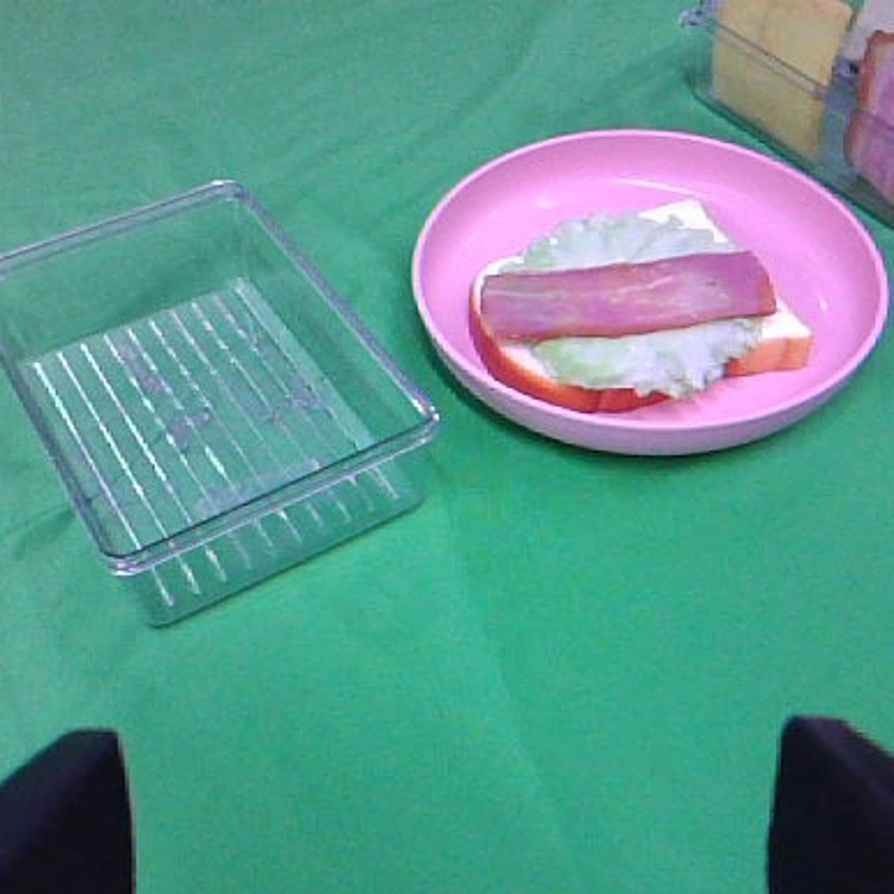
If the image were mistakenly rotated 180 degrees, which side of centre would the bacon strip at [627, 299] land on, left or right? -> left
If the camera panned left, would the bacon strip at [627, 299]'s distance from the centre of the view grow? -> yes
